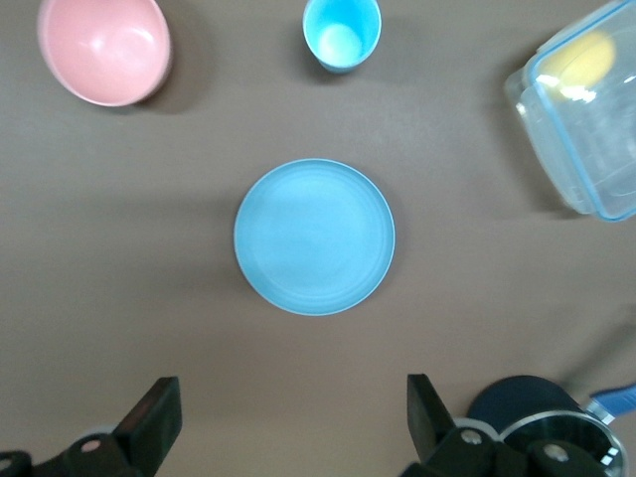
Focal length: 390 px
1. Based on the wrist camera, what up or down move of the end effector aligns it with the blue plate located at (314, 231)?
Up by 33mm.
2. How far must you still advance to be level with the blue plate?
335mm.
3. How big is the sideways gap from the hand to the blue plate, and which way?
Right by 6mm.
